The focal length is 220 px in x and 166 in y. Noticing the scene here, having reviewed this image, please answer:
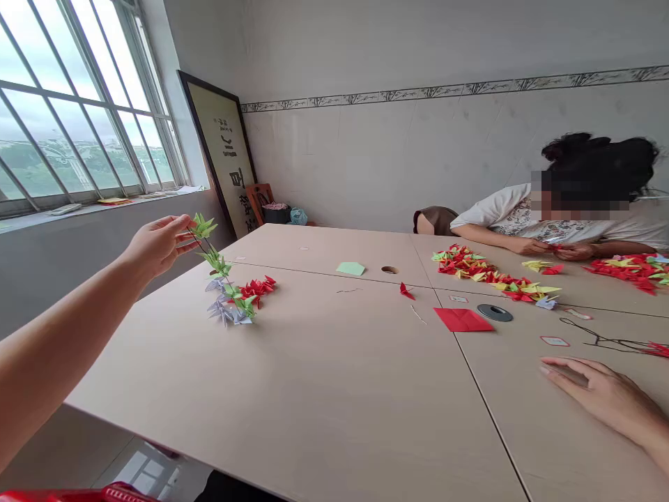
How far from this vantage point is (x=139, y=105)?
3.551ft

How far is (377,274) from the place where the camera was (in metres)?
0.712

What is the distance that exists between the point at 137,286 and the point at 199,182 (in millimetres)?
1760

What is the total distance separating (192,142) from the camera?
1.347 m

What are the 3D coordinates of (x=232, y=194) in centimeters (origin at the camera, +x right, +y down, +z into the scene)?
(-87.2, -63.4, 174.2)

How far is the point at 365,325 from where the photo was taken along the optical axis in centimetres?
47.9

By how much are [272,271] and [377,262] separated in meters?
0.361

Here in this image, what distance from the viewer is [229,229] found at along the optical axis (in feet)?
5.801

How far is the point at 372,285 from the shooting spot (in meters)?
0.644

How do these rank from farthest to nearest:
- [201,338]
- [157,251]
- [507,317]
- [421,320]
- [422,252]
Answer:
[422,252] → [507,317] → [421,320] → [201,338] → [157,251]

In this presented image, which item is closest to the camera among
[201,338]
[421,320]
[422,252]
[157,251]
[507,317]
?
[157,251]

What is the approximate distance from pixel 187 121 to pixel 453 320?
74.95 inches

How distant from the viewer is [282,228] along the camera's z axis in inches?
40.18

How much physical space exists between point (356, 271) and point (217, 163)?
1.560 m

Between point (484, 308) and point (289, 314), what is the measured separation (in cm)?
47.1

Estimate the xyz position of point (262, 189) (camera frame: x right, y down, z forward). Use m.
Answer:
(-0.731, -0.832, 2.133)

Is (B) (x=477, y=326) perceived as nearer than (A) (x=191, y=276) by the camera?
Yes

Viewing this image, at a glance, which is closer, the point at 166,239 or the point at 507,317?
the point at 166,239

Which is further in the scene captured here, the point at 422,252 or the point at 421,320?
the point at 422,252

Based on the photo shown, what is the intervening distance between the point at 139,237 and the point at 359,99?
211.9cm

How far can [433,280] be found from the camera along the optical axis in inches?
28.08

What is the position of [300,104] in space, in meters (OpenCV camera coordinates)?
(-0.271, -1.518, 1.700)

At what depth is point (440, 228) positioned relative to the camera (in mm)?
1230
